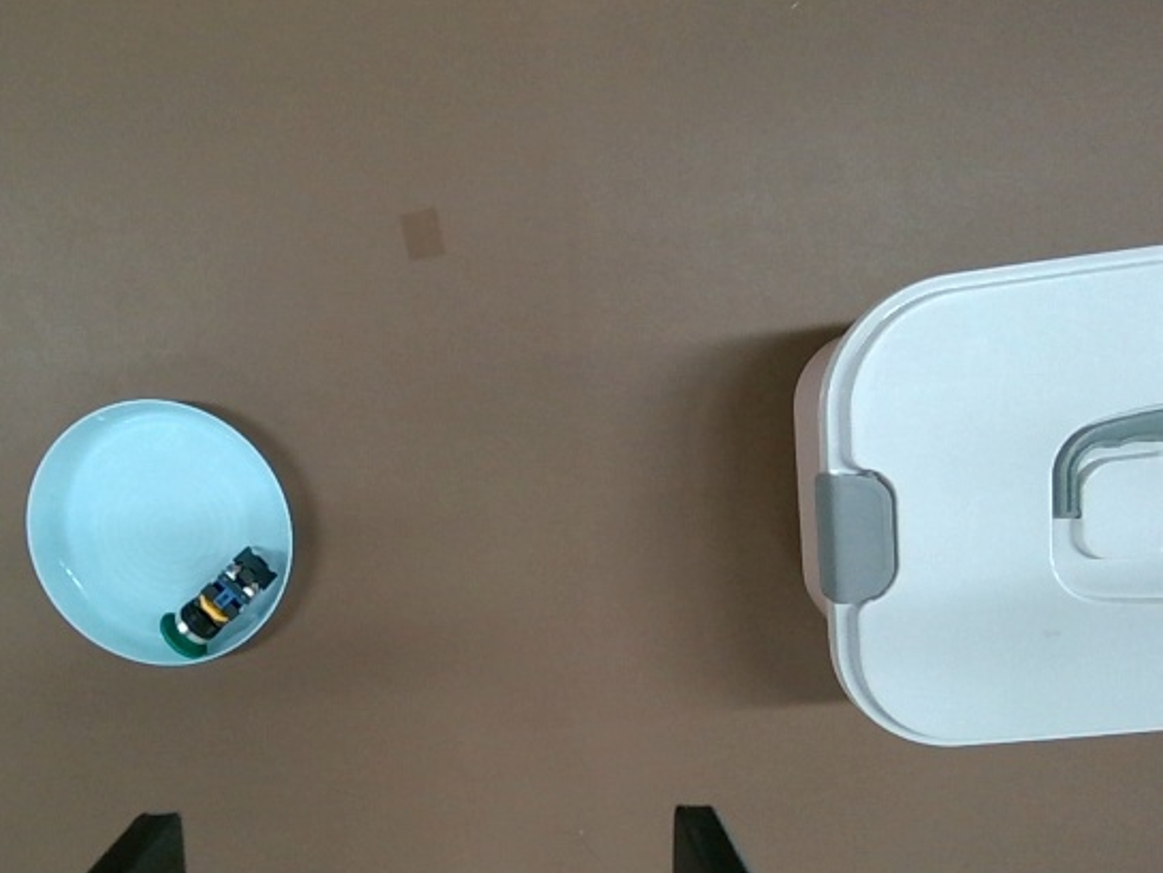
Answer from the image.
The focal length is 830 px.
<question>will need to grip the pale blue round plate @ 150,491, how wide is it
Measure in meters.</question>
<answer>Around 0.188 meters</answer>
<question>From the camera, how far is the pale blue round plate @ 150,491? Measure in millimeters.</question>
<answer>Around 574 millimeters</answer>
